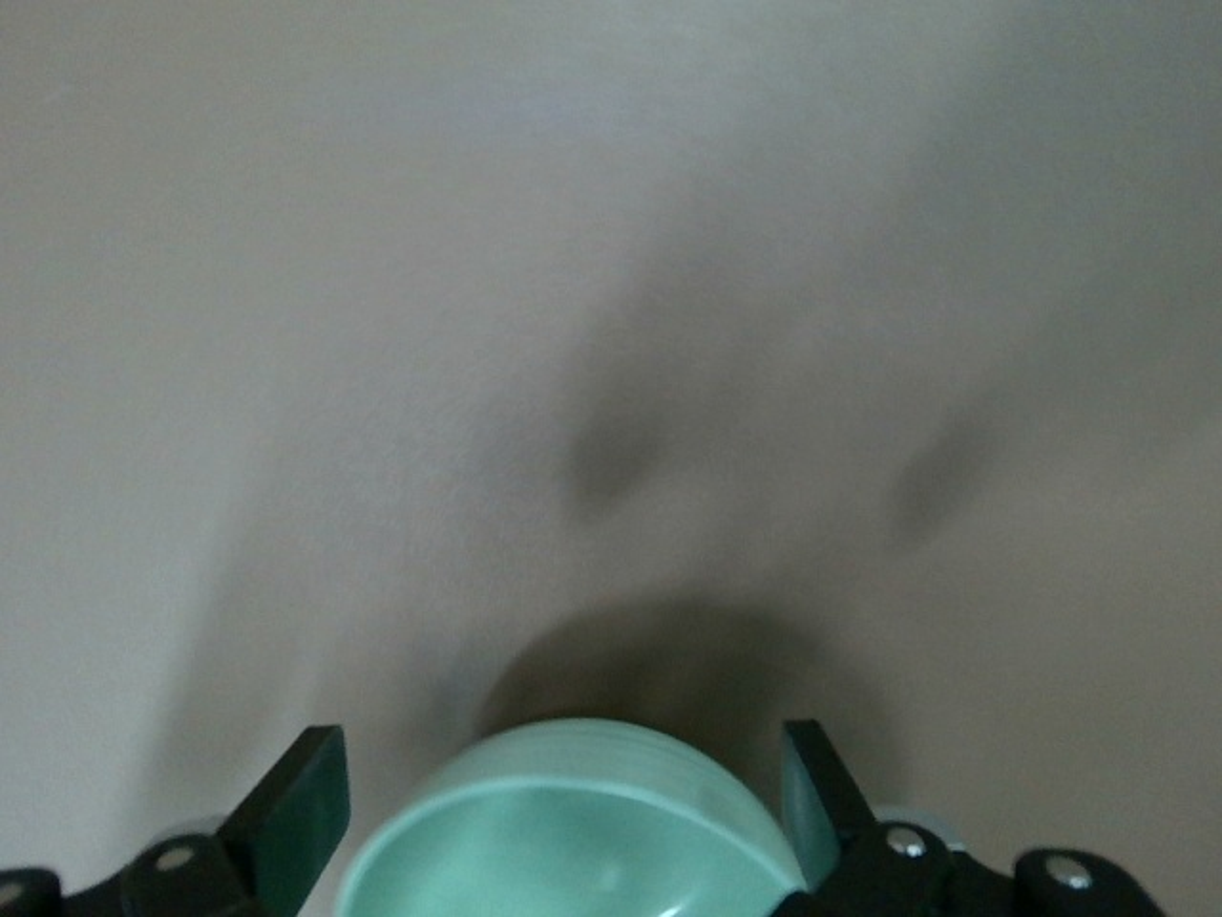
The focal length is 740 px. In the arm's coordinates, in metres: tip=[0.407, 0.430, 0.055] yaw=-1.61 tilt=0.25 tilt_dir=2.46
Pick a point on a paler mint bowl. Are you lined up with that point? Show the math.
Paler mint bowl: pixel (562, 816)
Going straight down, the gripper lands at: (567, 730)
Offset right in the picture: about -0.008 m
Offset up in the picture: about -0.048 m
Picture right, in the arm's axes = (cos(yaw), sin(yaw)) = (cos(-1.61), sin(-1.61)) = (-0.039, -0.999)
Picture up, in the arm's axes = (-sin(yaw), cos(yaw)) = (0.999, -0.039)
Move = offset right * picture right + offset up * picture up = -0.008 * (-0.039, -0.999) + (-0.048) * (0.999, -0.039) = (-0.048, 0.010) m
Target = tip + move = (0.407, 0.430) + (-0.048, 0.010) = (0.359, 0.440) m
Distance to move = sqrt((-0.048)^2 + 0.010^2) = 0.049 m
Lined up (within 0.02 m)? 0.049 >= 0.02, so no
